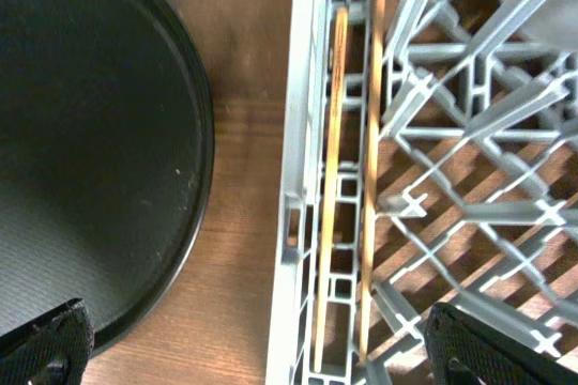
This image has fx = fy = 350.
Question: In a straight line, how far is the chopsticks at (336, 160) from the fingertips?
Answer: 6.2 inches

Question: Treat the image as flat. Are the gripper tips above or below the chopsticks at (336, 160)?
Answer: below

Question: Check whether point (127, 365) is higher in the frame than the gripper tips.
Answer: no

